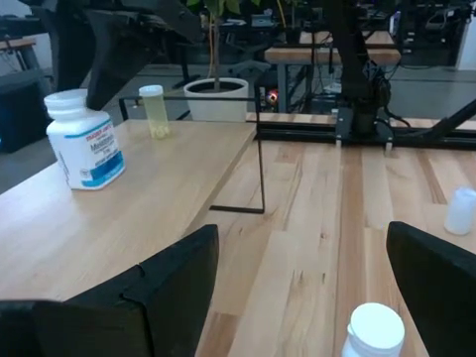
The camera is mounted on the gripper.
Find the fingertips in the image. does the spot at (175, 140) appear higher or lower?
higher
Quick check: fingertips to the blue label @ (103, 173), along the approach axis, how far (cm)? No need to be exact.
19
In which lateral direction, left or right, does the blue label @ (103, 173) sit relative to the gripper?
left
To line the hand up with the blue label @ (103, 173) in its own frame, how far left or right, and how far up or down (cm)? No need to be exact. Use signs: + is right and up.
(-17, -4)
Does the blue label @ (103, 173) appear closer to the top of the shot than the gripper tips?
yes
